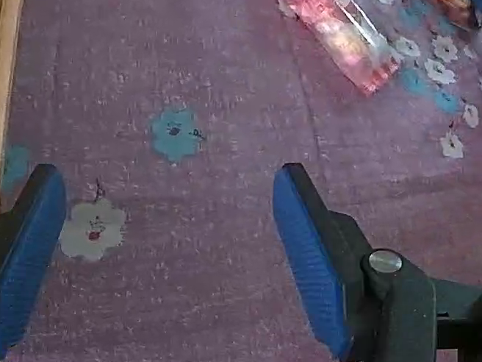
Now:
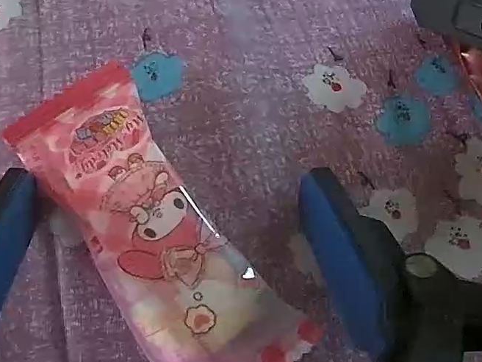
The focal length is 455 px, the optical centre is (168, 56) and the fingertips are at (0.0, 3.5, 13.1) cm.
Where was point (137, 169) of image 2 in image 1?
out of view
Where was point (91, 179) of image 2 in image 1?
out of view
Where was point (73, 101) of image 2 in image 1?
out of view
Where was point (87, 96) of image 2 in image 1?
out of view
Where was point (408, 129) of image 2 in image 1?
[412, 20]
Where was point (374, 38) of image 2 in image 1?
out of view
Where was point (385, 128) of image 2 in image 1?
[403, 16]
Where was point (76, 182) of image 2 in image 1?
out of view
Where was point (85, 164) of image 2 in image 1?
out of view
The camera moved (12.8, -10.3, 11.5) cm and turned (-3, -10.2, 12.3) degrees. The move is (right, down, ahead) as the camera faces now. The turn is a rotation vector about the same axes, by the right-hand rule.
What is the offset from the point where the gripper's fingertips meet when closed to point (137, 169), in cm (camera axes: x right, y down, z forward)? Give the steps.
In image 1: out of view, so can't triangulate
Estimated depth ≈ 11.5 cm
Right of the camera = (x − centre x) × depth / focal length = (137 − 168) × 11.5 / 455 = -0.8 cm
Down from the camera = (y − centre y) × depth / focal length = (169 − 56) × 11.5 / 455 = 2.9 cm
Offset = (right, down, depth) − fingertips = (-0.8, 2.9, 11.5) − (0.0, 3.5, 13.1) = (-0.8, -0.6, -1.6) cm
Between the fingers? yes
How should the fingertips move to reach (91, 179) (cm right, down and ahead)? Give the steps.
In image 1: out of view, so can't triangulate
Estimated depth ≈ 11.4 cm
Right of the camera = (x − centre x) × depth / focal length = (91 − 168) × 11.4 / 455 = -1.9 cm
Down from the camera = (y − centre y) × depth / focal length = (179 − 56) × 11.4 / 455 = 3.1 cm
Offset = (right, down, depth) − fingertips = (-1.9, 3.1, 11.4) − (0.0, 3.5, 13.1) = (-1.9, -0.4, -1.7) cm
Between the fingers? maybe
